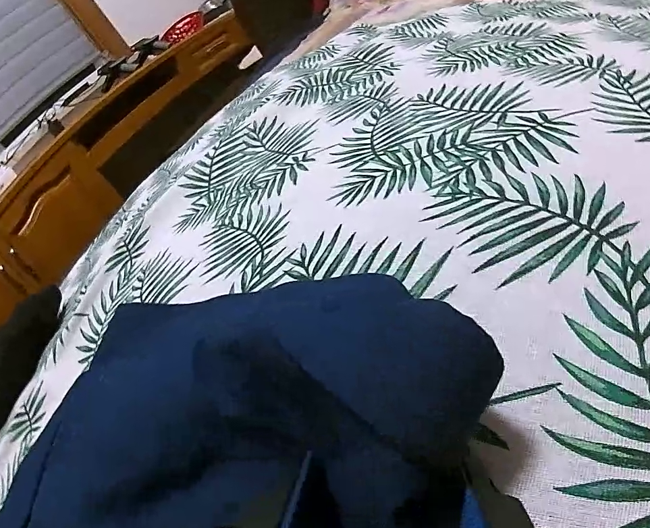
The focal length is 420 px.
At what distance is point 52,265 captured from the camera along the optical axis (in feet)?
3.23

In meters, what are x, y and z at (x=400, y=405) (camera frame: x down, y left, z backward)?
(0.033, -0.017, -0.092)

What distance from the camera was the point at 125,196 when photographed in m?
1.22

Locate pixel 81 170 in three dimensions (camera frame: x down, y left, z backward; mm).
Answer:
(-304, 706, -1053)

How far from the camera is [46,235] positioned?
0.97 meters

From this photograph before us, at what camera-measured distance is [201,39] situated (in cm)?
140.1

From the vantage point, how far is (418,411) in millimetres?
91

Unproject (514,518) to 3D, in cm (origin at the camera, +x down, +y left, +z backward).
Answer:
(5.2, -3.9, -6.9)

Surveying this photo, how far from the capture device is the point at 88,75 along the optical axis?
4.681 feet

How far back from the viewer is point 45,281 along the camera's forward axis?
3.172 feet

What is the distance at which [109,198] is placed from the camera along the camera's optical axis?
1123 millimetres

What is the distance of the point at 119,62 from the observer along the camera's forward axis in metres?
1.35
